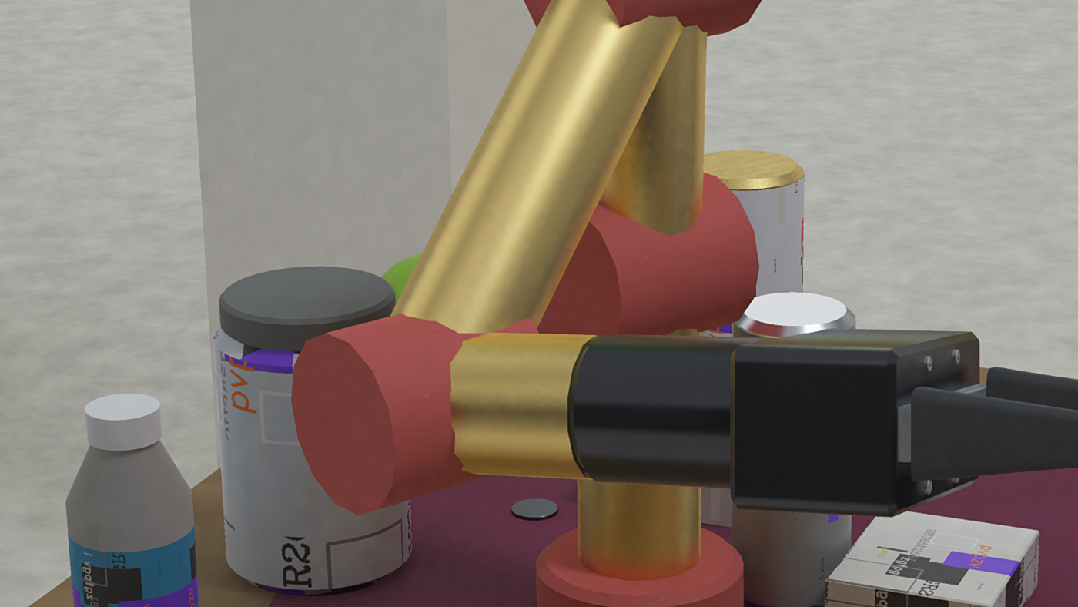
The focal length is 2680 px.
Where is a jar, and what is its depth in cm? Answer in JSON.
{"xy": [266, 451], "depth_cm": 118.0}
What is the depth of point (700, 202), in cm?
109.6
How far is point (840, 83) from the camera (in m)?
4.959
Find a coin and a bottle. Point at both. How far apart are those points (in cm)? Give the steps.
Coin: at (534, 509), depth: about 128.9 cm
Bottle: at (130, 512), depth: about 106.4 cm
Gap in the image plane: about 16.1 cm
Depth gap = 128.9 - 106.4 = 22.5 cm
Total distance = sqrt(gap in the image plane^2 + depth gap^2) = sqrt(16.1^2 + 22.5^2) = 27.7 cm
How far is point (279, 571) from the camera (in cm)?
119.7
